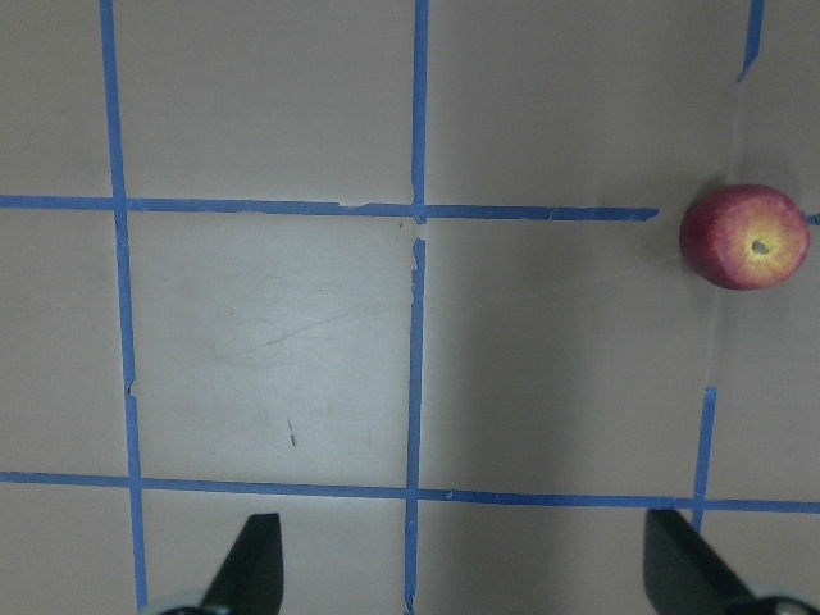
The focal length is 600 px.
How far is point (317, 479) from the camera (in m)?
0.509
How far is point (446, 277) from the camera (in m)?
0.470
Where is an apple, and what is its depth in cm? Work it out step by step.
Pixel: (745, 233)
Edge pixels: (744, 185), (744, 288)
Size in pixels = 288 − 185 = 103 px
True size ≈ 7.3 cm
Depth = focal length × true size / size in pixels = 600 × 7.3 / 103 = 42.5 cm
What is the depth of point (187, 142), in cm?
45.3
